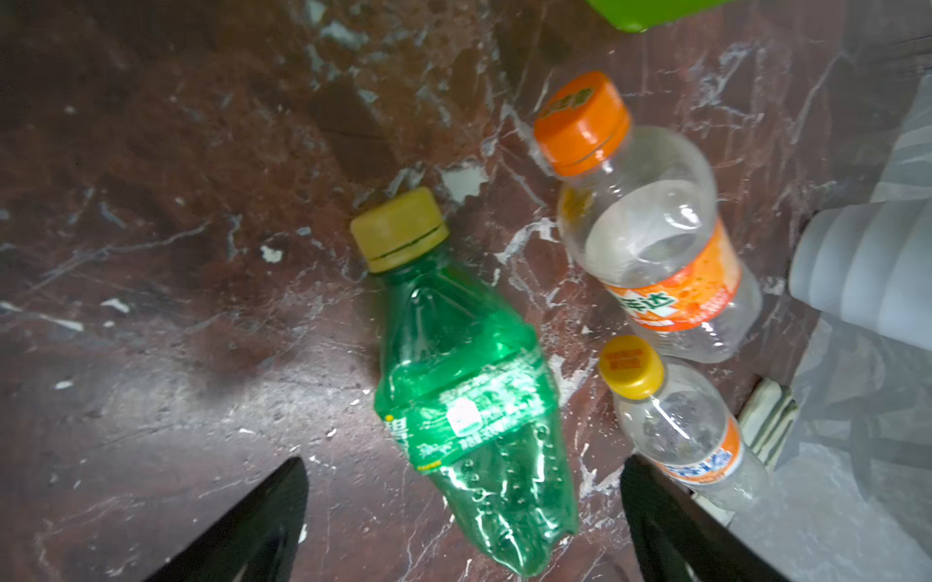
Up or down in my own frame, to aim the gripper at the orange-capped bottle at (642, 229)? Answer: Up.
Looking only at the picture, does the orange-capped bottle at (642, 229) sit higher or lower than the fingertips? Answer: Higher.
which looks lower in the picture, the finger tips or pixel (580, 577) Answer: Pixel (580, 577).
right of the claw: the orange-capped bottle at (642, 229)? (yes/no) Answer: Yes.
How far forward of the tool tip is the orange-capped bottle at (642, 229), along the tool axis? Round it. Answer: ~0.06 m.
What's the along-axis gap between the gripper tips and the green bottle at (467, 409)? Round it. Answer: ~0.03 m.
